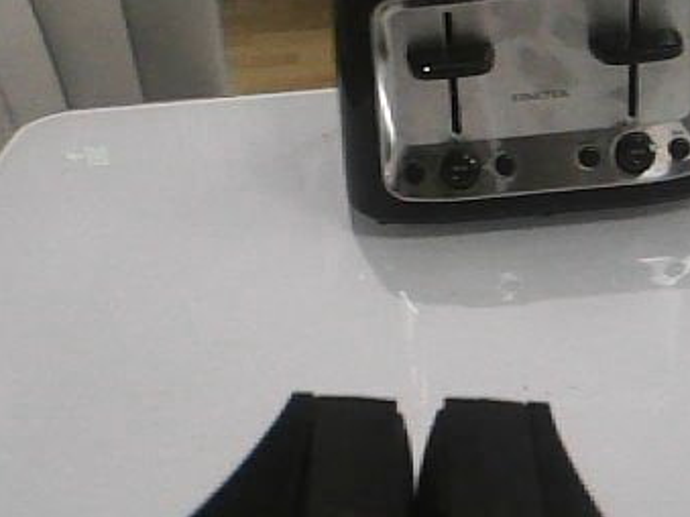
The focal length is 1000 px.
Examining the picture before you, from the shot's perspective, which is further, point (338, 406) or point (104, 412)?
point (104, 412)

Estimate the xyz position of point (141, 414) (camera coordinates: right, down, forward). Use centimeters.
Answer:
(-10.7, 8.3, 54.3)

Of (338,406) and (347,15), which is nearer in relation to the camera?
(338,406)

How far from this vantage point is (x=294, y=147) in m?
0.827

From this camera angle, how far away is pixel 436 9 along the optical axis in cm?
59.9

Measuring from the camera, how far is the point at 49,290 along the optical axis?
26.29 inches

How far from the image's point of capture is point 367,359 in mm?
559

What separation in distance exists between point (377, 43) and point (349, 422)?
521 mm

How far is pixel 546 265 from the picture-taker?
0.623m

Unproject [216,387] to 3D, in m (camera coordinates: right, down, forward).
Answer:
(-0.070, 0.071, 0.554)

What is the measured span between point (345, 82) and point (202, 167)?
220mm

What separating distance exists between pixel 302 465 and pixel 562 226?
0.584m

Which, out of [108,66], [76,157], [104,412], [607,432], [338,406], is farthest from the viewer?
[108,66]

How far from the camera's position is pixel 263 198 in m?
0.752

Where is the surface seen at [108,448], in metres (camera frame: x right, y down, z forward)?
(-0.119, 0.096, 0.521)

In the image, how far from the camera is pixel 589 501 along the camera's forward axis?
96 mm

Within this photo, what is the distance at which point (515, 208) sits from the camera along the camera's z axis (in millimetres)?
659

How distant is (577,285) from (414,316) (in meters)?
0.102

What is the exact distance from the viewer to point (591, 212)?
0.675 metres

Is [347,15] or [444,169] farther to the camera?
[444,169]

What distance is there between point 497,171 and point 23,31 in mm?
1045

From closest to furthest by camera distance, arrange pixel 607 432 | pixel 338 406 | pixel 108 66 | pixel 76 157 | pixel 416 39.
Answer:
1. pixel 338 406
2. pixel 607 432
3. pixel 416 39
4. pixel 76 157
5. pixel 108 66

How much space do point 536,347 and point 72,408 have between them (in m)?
0.255
